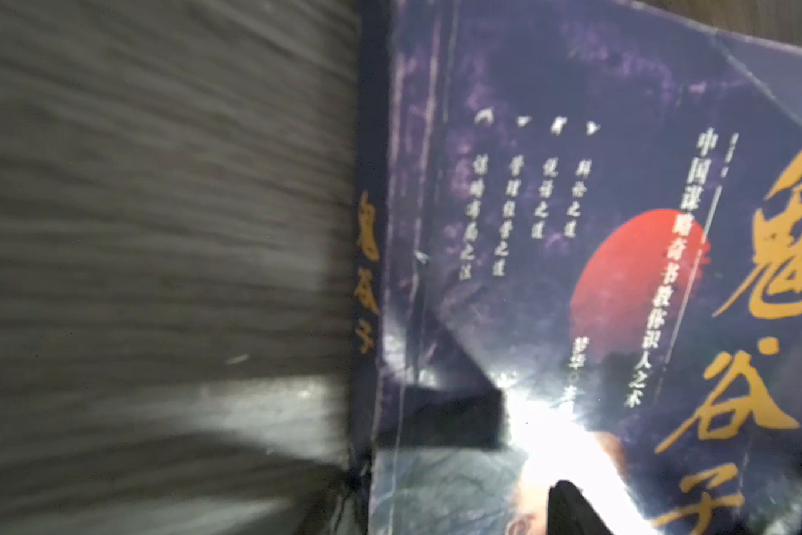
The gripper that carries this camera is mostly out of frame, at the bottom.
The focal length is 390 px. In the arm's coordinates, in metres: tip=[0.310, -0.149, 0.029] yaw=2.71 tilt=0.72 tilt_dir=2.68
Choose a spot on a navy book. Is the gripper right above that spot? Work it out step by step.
Navy book: at (639, 185)
Spot straight below the gripper: (445, 508)
Gap right in the image ≈ 0.042 m
Gap up in the image ≈ 0.068 m
Image right, in the arm's axes = (cos(yaw), sin(yaw)) = (cos(2.71), sin(2.71)) = (-0.908, 0.418)
Image up, in the arm's axes = (-sin(yaw), cos(yaw)) = (-0.418, -0.908)
Move = gap right * image right + gap up * image up = 0.042 * (-0.908, 0.418) + 0.068 * (-0.418, -0.908) = (-0.067, -0.044) m
New position = tip + move = (0.310, -0.149) + (-0.067, -0.044) = (0.243, -0.193) m
Distance to move = sqrt((-0.067)^2 + (-0.044)^2) = 0.080 m
Lined up (within 0.02 m)? 0.080 >= 0.02, so no
